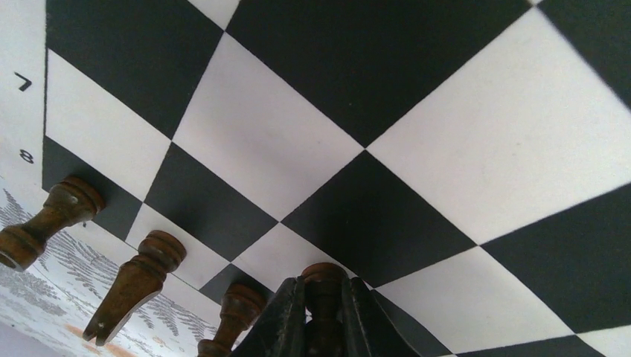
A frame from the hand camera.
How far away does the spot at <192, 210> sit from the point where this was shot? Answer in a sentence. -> Judging by eye, the spot at <192, 210> is 10.5 cm from the camera.
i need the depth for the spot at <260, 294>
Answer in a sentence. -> Judging by eye, the spot at <260, 294> is 12.6 cm from the camera.
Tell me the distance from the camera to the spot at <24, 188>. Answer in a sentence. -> From the lens, the spot at <24, 188> is about 13.3 cm away.
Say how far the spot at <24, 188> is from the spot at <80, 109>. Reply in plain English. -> Straight-line distance, the spot at <24, 188> to the spot at <80, 109>: 7.3 cm.
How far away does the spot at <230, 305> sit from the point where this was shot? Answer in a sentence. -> The spot at <230, 305> has a depth from the camera of 12.2 cm.
